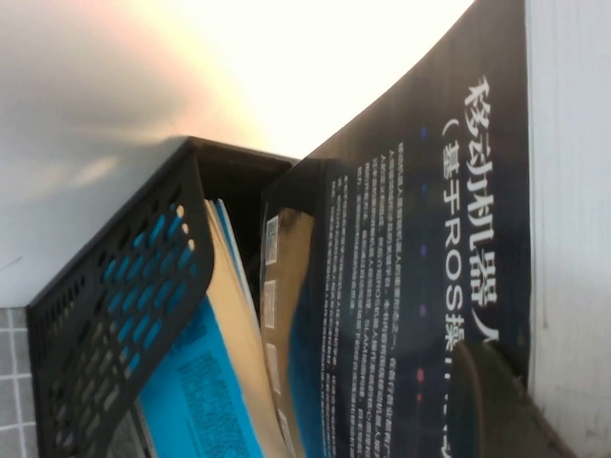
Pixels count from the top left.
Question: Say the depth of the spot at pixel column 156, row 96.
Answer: 29.5 centimetres

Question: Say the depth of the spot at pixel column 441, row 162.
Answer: 13.1 centimetres

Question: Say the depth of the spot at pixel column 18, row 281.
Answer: 46.1 centimetres

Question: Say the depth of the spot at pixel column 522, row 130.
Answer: 10.2 centimetres

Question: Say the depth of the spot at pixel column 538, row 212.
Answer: 9.5 centimetres

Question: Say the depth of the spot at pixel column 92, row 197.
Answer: 37.2 centimetres

